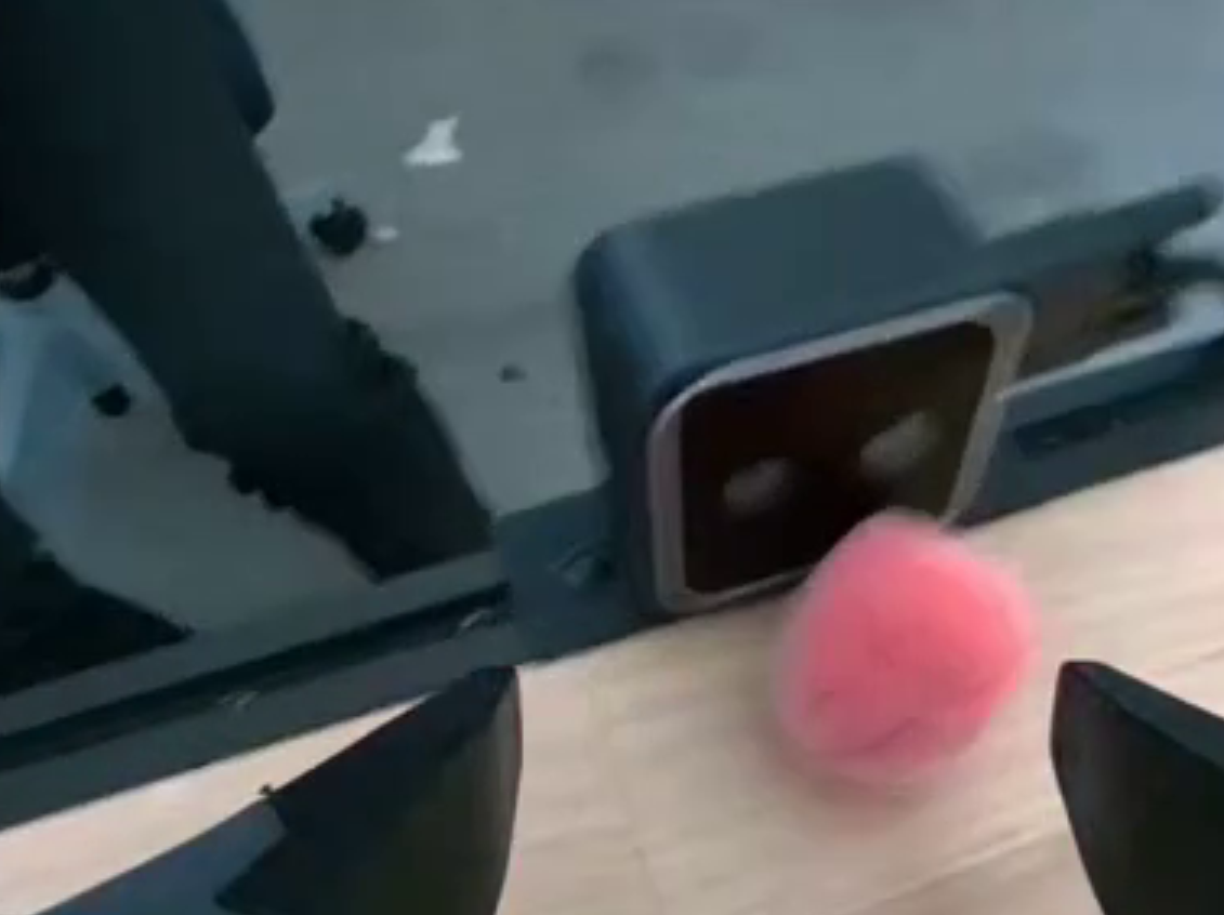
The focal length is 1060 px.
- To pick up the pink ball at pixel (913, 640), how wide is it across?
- 2.6 centimeters
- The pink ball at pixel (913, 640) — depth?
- 12.1 centimeters
